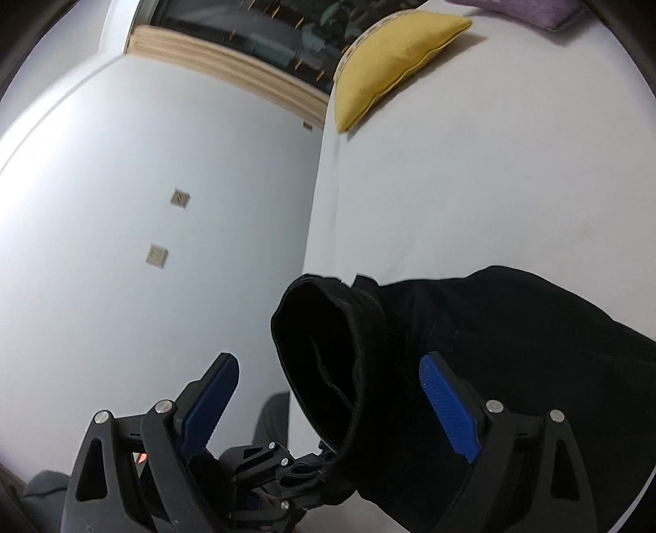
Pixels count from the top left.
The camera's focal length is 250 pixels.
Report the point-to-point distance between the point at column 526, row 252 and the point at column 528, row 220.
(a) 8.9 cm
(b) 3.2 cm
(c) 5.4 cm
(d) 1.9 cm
b
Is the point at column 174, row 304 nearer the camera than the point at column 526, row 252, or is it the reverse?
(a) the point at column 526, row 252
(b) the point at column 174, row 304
a
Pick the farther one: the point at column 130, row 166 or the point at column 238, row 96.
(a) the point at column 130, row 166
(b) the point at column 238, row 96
b
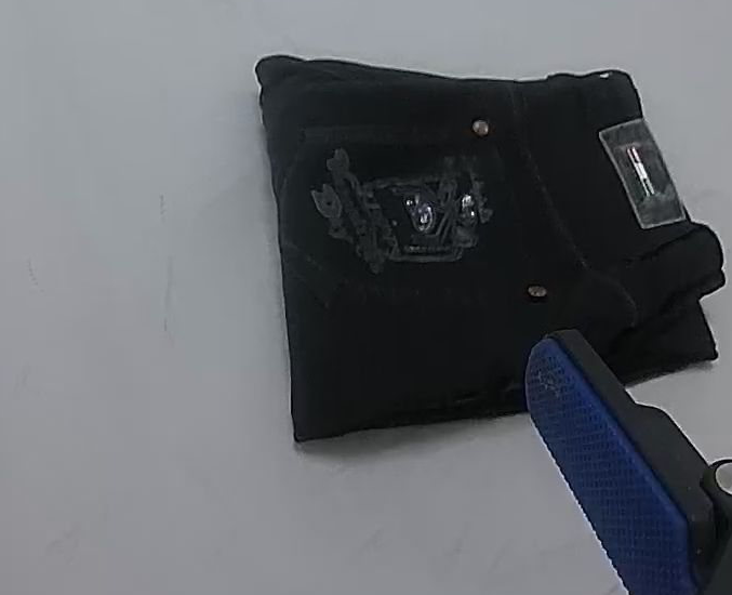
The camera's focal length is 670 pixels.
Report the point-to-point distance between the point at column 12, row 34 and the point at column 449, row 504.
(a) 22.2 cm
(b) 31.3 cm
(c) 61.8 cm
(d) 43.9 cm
d
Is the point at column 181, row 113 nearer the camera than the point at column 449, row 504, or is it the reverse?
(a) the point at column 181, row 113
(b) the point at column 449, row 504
b
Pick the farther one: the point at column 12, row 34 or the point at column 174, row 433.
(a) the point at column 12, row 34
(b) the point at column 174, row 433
a
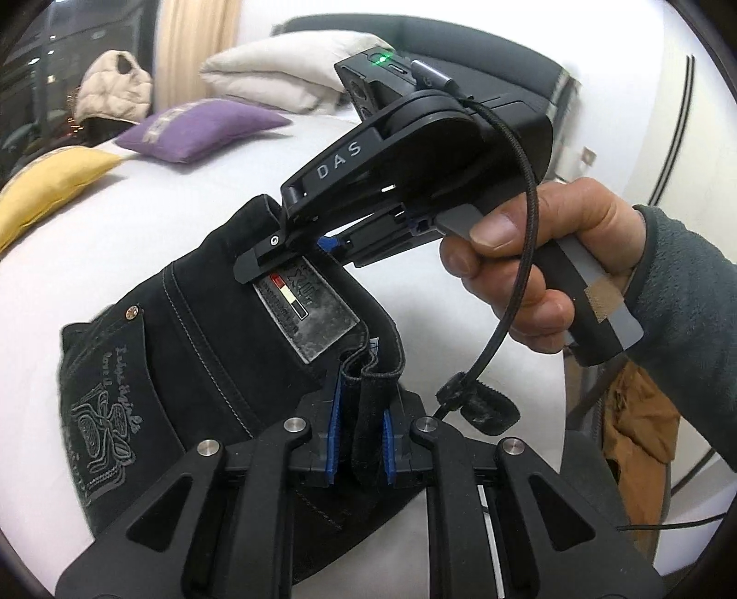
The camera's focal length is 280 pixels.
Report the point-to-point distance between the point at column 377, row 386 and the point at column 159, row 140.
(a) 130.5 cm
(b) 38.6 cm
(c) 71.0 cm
c
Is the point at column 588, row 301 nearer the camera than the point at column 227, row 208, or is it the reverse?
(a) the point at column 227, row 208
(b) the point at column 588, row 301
b
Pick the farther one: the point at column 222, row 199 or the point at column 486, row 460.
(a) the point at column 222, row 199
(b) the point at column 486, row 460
a
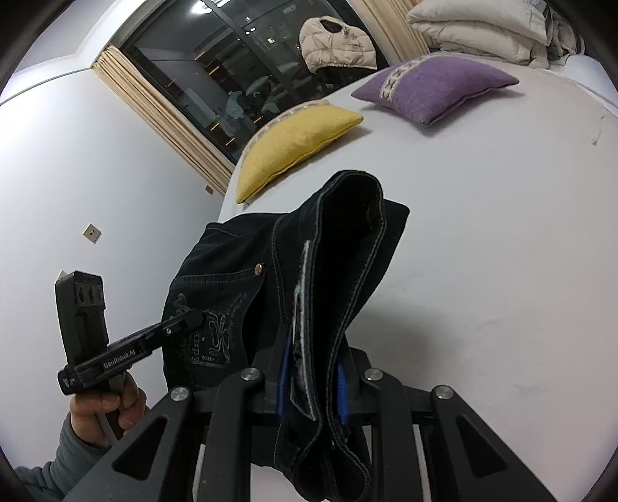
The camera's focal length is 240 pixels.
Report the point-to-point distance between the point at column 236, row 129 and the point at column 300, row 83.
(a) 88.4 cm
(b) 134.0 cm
b
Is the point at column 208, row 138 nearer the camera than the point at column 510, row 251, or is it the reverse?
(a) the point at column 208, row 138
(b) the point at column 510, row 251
b
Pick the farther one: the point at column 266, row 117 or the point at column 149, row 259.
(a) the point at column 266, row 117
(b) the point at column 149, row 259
a
